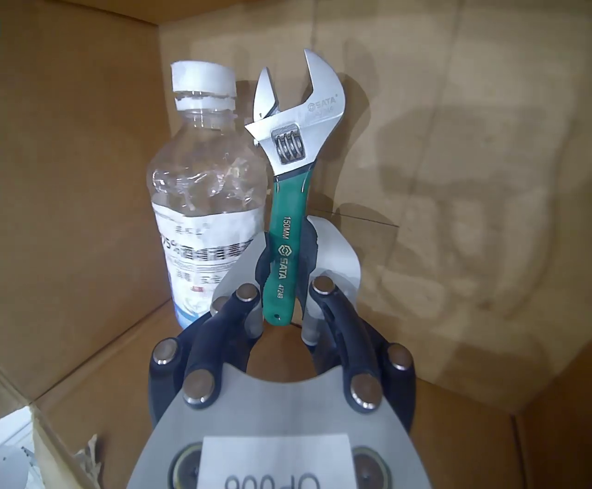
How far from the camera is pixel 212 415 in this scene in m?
0.053

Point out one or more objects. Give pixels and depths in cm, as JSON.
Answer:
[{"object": "adjustable wrench", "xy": [289, 218], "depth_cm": 11.2}]

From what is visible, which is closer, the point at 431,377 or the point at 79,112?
the point at 79,112

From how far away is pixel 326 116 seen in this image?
9.2cm

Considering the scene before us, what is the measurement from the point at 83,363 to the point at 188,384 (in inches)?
6.66

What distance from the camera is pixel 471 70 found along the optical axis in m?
0.082

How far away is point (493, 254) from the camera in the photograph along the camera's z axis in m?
0.104

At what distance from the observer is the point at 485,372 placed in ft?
0.427

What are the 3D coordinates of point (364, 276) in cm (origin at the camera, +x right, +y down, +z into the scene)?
(5.2, 2.6, 14.5)

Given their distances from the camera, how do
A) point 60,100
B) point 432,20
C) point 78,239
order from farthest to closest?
1. point 78,239
2. point 60,100
3. point 432,20

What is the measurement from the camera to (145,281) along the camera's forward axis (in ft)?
0.617

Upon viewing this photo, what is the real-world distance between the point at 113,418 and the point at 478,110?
10.09 inches

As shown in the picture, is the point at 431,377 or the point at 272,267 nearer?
the point at 272,267

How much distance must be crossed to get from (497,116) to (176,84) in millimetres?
142

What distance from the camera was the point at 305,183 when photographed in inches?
4.10

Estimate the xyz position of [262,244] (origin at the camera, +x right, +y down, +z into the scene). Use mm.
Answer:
(-12, 3, 112)

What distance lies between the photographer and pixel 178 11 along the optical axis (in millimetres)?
121

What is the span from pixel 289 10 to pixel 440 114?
0.292ft
